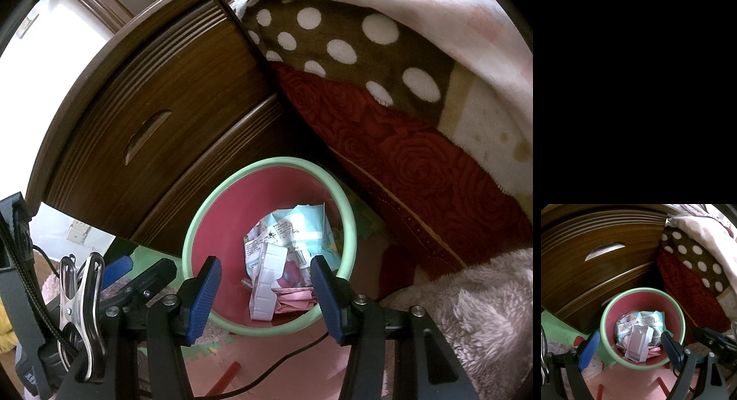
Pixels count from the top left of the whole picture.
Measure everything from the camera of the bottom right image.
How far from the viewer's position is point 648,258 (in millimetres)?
294

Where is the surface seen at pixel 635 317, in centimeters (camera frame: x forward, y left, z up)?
(33.1, 1.1, -5.5)

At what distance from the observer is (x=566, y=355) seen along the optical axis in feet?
0.171

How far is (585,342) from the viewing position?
0.251ft

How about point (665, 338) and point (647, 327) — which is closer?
point (665, 338)

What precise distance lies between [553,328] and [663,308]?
639 mm

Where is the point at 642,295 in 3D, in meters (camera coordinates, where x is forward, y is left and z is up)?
(0.313, -0.012, 0.024)

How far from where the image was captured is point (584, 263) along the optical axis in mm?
153

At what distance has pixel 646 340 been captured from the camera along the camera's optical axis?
0.252m

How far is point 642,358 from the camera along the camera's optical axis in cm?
23.0

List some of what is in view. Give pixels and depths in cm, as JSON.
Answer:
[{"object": "bin", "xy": [609, 309], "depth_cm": 25.2}]

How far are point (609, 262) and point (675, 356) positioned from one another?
22.1 cm

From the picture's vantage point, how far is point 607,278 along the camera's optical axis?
238mm

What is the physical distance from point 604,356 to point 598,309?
0.808ft

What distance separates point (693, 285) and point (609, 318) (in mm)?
294

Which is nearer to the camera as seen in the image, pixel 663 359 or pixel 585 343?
pixel 585 343

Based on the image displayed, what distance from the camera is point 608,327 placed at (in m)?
0.277

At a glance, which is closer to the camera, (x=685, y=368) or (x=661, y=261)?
(x=685, y=368)
